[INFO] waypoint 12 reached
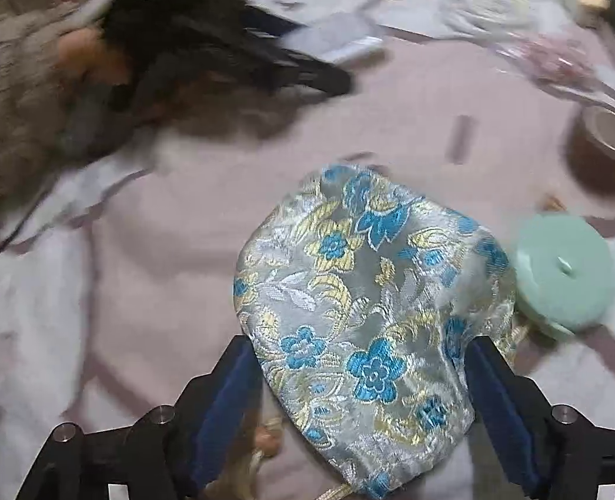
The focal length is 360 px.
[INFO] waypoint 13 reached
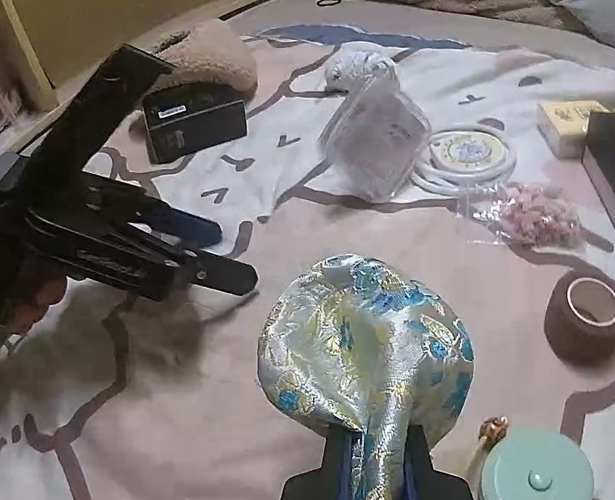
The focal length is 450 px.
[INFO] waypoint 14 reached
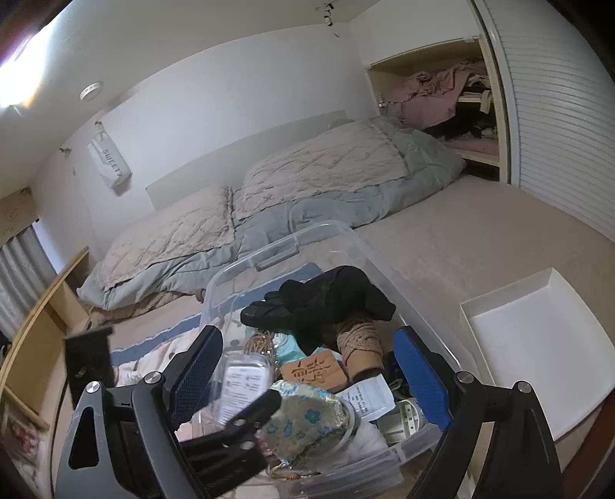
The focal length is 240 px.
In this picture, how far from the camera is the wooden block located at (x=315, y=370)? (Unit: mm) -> 286
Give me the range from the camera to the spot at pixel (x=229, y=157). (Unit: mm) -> 1072
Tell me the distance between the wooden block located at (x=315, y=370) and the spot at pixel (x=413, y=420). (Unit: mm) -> 139
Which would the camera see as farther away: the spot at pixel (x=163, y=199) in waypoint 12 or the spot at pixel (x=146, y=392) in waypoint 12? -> spot at pixel (x=163, y=199) in waypoint 12
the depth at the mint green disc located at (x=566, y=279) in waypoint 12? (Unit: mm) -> 114
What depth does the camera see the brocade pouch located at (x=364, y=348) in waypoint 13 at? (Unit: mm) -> 118
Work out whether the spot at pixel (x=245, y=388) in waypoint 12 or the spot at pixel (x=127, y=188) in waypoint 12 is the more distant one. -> spot at pixel (x=127, y=188) in waypoint 12
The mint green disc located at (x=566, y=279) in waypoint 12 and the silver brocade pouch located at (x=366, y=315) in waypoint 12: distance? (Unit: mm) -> 80
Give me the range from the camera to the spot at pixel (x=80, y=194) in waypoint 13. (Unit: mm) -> 206
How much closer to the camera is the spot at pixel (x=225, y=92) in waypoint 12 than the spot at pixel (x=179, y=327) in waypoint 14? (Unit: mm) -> 394
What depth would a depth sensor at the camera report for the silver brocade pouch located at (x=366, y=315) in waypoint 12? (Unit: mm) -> 119
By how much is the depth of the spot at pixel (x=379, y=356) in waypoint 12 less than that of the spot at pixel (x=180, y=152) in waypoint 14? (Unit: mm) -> 869
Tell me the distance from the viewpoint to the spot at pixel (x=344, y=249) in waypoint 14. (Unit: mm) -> 404
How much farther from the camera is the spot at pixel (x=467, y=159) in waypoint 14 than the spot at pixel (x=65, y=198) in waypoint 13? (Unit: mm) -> 646
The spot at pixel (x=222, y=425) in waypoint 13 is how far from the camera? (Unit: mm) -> 206
